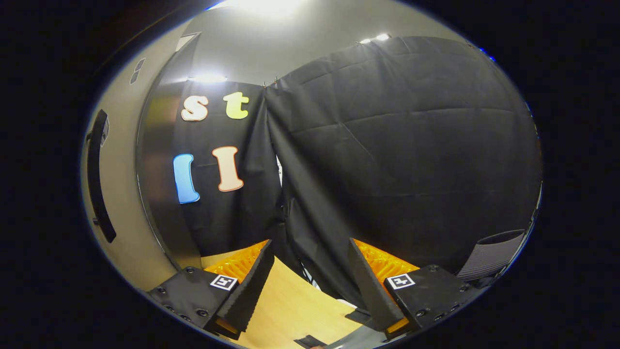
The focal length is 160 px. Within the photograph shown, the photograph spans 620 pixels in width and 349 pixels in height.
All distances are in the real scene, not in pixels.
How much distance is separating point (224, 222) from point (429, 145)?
3.721 ft

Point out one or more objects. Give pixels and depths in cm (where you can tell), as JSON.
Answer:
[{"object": "black cloth wall", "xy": [411, 145], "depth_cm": 48.2}, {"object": "grey panel", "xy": [120, 232]}, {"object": "long dark handle", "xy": [94, 178]}]

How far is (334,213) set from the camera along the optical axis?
2.412 feet

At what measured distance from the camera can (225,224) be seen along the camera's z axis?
2.672ft

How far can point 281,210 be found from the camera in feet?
3.42

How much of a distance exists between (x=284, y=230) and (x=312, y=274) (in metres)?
0.41

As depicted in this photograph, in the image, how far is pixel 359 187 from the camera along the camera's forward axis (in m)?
0.65

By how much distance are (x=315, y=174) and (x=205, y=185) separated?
642 millimetres

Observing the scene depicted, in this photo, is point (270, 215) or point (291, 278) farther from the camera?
point (270, 215)

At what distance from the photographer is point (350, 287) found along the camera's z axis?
652 millimetres

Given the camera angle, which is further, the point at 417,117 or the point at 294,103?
the point at 294,103

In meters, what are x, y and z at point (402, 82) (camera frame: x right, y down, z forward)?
(0.389, -0.462, 0.444)

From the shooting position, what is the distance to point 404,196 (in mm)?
521

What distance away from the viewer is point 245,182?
37.98 inches

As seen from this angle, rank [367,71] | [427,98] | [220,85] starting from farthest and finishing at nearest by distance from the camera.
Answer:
[220,85] > [367,71] > [427,98]

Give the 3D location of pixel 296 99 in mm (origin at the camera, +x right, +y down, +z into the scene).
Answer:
(-90, -561, 849)

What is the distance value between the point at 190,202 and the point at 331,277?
37.01 inches

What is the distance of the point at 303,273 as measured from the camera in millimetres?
1004
